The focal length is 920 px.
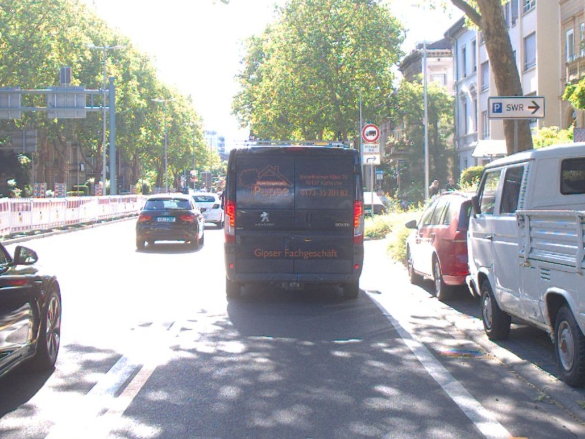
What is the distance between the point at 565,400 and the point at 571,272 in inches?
37.3

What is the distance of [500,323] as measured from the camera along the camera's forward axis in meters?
9.53

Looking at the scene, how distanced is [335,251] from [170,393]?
592 cm

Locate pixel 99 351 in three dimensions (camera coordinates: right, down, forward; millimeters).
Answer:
(-1834, 1196, 8797)

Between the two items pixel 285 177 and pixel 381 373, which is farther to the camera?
pixel 285 177

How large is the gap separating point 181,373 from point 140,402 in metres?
1.17

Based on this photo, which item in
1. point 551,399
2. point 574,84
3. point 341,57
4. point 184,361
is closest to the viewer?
point 551,399

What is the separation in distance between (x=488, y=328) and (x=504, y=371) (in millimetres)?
2222

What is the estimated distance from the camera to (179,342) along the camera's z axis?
9398 mm

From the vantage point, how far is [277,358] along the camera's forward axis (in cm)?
855

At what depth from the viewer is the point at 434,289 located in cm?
1427

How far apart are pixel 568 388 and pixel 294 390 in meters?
2.13

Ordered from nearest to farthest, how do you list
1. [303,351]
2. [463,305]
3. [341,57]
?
[303,351] < [463,305] < [341,57]

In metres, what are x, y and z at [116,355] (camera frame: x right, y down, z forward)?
(-1.64, 1.21, 8.65)

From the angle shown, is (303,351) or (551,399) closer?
(551,399)

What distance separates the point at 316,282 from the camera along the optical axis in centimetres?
1273

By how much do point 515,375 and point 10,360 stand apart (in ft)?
13.7

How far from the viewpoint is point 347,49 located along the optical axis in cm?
6970

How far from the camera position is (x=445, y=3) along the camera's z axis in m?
24.6

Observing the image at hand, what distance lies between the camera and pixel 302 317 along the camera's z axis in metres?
11.4

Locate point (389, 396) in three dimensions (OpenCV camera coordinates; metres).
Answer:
(0.74, 1.28, 7.05)

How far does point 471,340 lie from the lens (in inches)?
386

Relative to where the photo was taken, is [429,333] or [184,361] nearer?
[184,361]
